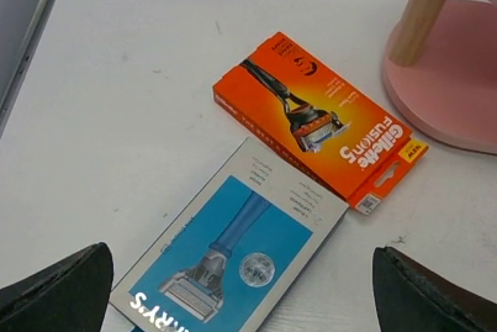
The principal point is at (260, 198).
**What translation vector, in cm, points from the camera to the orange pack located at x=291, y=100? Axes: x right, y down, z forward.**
(3.1, -9.5, 47.2)

